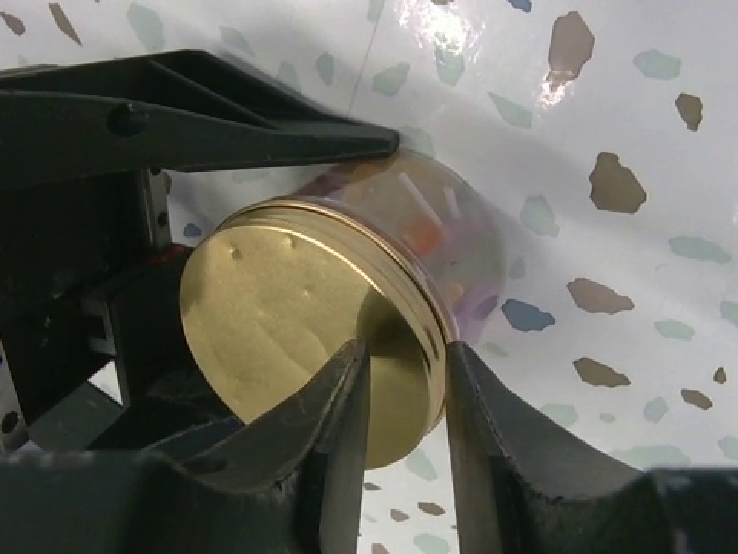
[request] Point 100,157 is it farther from camera than point 387,59? True or false?
[reply] false
[request] distance camera point 373,415
[reply] 16.5 cm
[request] Tell me the distance from the camera to point 241,217.
[reply] 15.8 cm
[request] From the camera's point of view, is point 298,117 or point 312,493 farther away?
[reply] point 298,117
[request] How far away from the viewer does point 681,249 sit?
[reply] 17.0 cm
